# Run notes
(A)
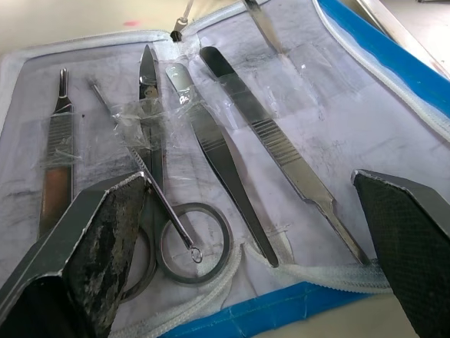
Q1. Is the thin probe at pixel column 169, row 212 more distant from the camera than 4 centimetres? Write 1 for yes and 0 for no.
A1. 1

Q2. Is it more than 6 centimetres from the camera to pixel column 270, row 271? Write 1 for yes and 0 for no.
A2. 1

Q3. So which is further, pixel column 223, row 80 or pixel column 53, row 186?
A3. pixel column 223, row 80

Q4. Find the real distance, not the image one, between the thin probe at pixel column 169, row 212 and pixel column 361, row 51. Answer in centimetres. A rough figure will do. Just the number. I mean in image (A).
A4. 11

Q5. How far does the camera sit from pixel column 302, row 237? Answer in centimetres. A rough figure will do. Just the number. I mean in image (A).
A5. 10

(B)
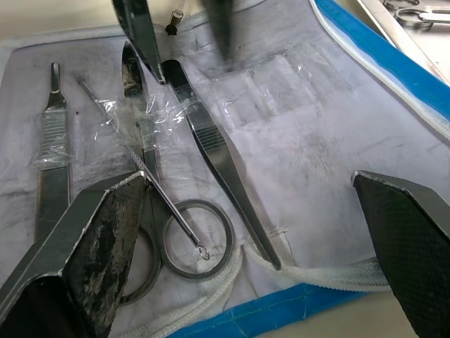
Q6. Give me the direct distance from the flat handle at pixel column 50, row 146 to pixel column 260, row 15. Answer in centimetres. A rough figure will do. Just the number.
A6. 12

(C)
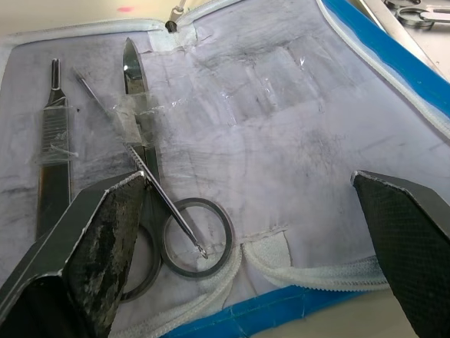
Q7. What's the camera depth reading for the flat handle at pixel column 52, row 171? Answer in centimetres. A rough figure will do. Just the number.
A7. 11

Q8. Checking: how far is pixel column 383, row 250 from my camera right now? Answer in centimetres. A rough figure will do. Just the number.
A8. 8

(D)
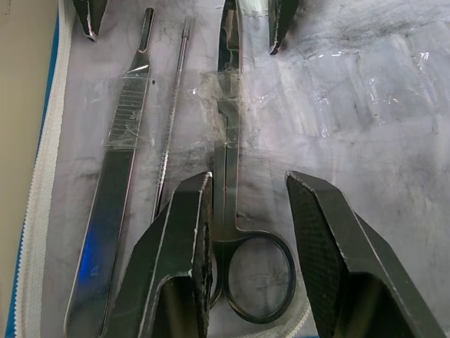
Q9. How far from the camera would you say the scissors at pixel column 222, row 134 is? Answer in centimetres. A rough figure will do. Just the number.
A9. 11

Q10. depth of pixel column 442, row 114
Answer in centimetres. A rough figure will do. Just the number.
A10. 11

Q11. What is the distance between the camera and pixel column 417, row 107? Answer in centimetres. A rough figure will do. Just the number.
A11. 12

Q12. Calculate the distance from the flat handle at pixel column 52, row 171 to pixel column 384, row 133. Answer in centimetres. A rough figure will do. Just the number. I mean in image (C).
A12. 12

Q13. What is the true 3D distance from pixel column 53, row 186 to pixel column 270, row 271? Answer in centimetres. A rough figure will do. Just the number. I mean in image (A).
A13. 8

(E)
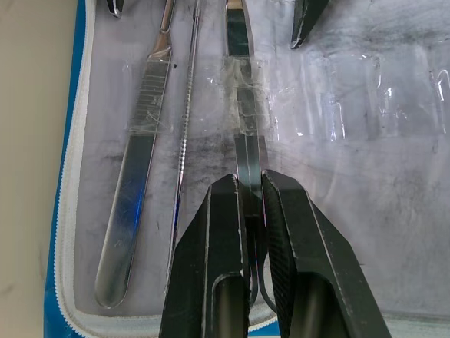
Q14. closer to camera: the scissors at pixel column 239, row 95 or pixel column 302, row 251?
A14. pixel column 302, row 251

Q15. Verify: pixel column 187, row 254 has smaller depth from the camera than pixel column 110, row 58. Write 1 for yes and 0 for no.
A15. 1

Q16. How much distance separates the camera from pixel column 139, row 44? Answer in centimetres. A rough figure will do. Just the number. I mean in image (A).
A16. 17

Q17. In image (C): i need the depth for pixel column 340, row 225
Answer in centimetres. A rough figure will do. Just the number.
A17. 10

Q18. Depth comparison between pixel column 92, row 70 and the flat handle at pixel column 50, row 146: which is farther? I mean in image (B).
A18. pixel column 92, row 70

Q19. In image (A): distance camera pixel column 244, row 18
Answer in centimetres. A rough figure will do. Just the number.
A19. 17

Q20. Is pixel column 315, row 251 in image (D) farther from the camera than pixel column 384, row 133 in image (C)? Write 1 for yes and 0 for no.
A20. 0

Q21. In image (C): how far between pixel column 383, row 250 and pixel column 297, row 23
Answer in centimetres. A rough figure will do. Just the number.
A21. 12

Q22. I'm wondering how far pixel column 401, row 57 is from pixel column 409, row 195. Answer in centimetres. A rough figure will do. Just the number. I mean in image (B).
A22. 9

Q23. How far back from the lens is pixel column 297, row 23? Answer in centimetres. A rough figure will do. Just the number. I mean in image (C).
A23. 15

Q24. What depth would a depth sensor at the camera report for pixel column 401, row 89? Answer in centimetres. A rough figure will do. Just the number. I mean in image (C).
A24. 12

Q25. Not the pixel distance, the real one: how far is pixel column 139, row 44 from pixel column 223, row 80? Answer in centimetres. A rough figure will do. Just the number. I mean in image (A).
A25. 6

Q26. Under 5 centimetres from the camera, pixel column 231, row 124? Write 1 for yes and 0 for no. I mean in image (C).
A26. 0

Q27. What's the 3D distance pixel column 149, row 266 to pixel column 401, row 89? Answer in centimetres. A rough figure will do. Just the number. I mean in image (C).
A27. 11

